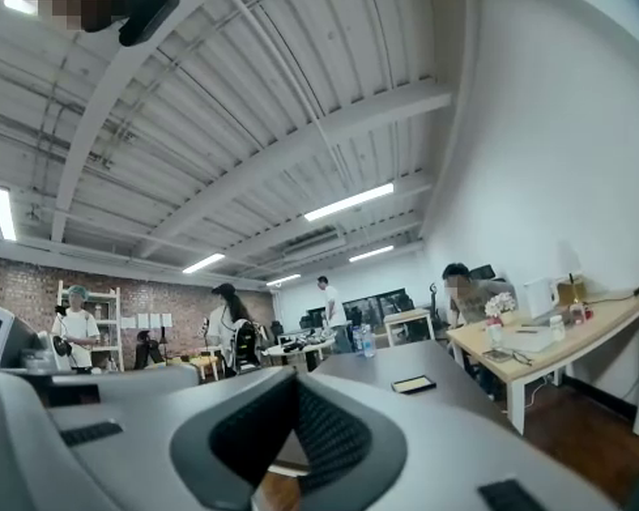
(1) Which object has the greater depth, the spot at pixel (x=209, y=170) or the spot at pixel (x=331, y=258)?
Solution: The spot at pixel (x=331, y=258)
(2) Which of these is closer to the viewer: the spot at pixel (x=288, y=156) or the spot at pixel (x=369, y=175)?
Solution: The spot at pixel (x=288, y=156)
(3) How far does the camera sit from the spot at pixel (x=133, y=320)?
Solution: 2.80 m
